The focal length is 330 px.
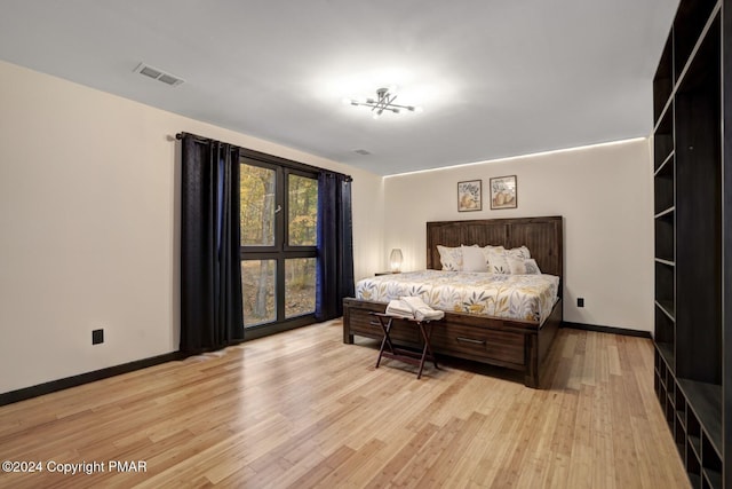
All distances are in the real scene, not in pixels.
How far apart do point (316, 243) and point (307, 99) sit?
2.25 meters

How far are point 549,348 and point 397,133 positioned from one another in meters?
2.70

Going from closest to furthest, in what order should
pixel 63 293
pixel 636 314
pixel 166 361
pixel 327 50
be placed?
pixel 327 50, pixel 63 293, pixel 166 361, pixel 636 314

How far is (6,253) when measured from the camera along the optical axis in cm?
229

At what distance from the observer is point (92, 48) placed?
2.12 meters

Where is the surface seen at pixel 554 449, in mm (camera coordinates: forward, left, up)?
(1780, -1009, -1098)

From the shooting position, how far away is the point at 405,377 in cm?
276

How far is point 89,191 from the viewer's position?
105 inches

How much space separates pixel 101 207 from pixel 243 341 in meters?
1.89

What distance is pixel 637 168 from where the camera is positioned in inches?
154

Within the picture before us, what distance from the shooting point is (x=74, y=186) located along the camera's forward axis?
259 cm

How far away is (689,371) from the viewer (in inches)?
66.7

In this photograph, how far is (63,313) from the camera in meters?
2.52

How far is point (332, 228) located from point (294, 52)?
2777 millimetres

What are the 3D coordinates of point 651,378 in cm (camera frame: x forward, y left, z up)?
(269, -232, -109)

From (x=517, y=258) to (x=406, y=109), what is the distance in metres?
2.47

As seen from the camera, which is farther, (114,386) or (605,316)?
(605,316)

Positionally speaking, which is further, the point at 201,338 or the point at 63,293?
the point at 201,338

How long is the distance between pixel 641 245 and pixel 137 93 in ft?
17.7

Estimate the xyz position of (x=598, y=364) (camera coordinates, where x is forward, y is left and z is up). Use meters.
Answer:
(3.03, -2.12, -1.10)

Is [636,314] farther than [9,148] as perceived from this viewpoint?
Yes

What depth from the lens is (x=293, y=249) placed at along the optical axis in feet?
14.4

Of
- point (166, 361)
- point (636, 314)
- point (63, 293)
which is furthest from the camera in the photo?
point (636, 314)
